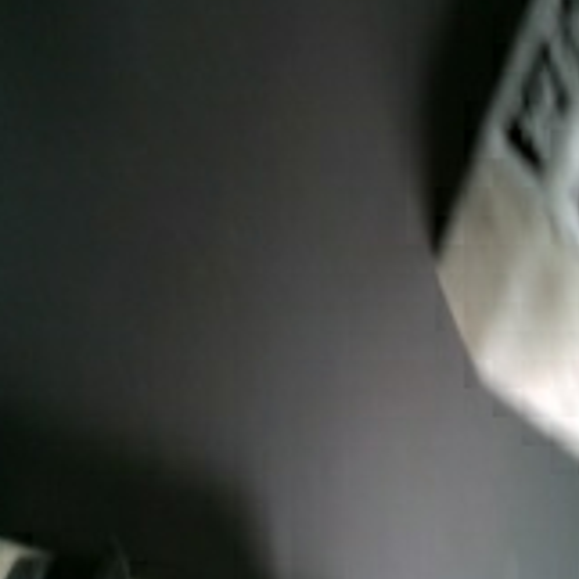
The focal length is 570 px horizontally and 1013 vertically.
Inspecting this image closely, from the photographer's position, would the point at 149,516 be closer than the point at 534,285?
No

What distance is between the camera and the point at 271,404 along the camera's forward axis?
0.432ft

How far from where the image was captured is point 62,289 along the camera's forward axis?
0.410 ft

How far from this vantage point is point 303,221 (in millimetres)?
123

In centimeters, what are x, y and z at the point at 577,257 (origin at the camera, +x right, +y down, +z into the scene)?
(4.9, -0.3, 9.4)

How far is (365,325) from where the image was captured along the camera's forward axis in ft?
0.42

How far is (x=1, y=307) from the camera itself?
0.13 metres

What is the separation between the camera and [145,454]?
0.438ft

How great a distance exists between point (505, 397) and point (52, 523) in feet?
0.35

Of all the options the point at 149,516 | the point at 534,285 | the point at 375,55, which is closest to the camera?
the point at 534,285

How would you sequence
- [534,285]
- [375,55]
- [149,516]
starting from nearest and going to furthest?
[534,285], [375,55], [149,516]

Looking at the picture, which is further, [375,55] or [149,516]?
[149,516]

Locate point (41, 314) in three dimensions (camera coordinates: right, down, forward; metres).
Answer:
(-0.053, 0.003, 0.126)

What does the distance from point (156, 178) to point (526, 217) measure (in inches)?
2.88

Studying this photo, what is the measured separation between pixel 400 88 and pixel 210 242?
44mm

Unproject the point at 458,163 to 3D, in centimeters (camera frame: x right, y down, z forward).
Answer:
(3.7, -1.5, 12.1)

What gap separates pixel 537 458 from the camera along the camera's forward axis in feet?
0.45

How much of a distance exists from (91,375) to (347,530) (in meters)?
0.06

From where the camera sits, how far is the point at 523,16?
0.376ft

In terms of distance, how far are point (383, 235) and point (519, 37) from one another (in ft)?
0.12

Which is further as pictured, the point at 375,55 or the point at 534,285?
the point at 375,55

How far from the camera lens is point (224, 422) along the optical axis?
13.2 cm

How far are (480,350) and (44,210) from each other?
89mm
